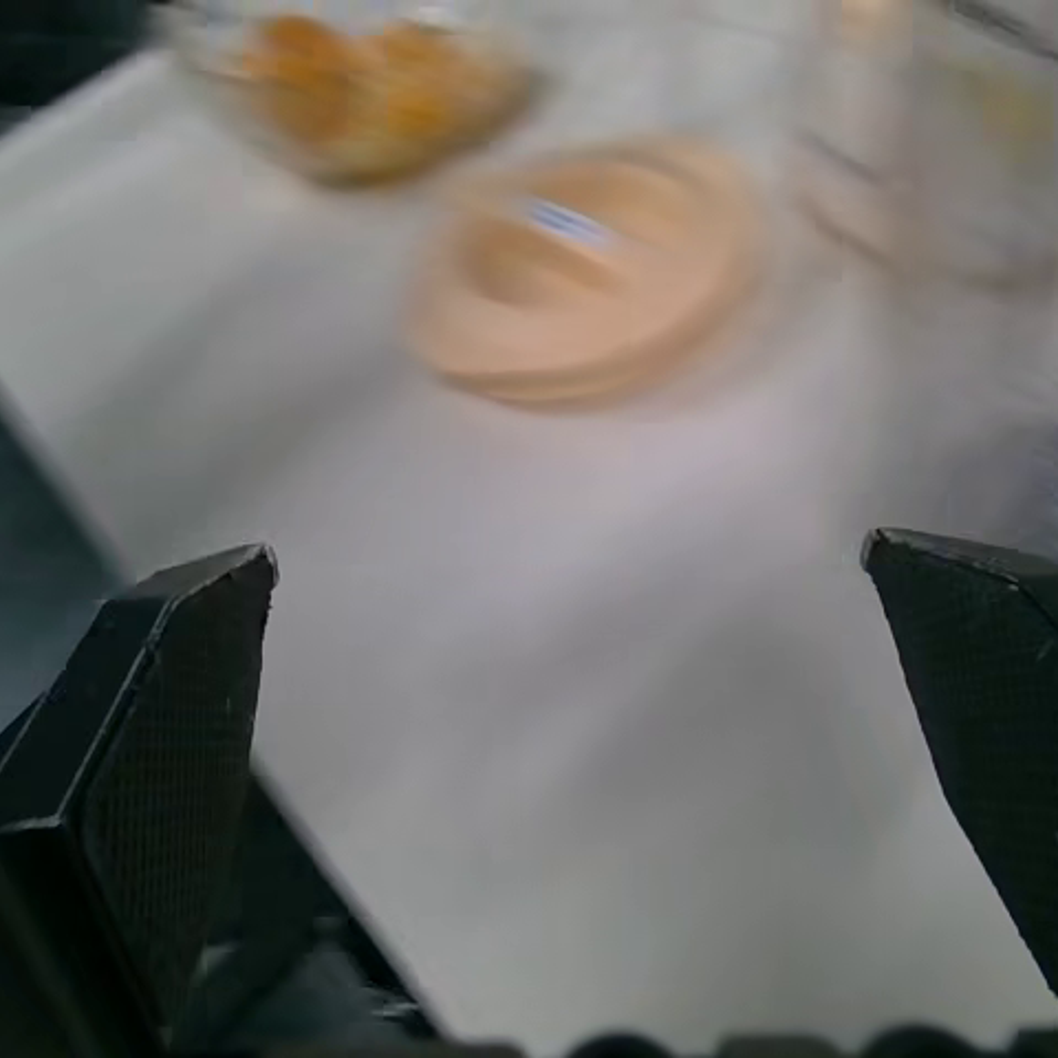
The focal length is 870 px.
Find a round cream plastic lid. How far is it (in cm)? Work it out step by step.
Pixel: (585, 270)
Opposite edges: (411, 309), (762, 242)
Size in pixels = sqrt((762 - 411)**2 + (309 - 242)**2) = 357 px
True size ~ 13.6 cm
Depth = focal length * true size / size in pixels = 870 * 13.6 / 357 = 33.1 cm
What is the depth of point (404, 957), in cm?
21.0
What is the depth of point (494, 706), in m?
0.243
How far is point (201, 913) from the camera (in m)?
0.073
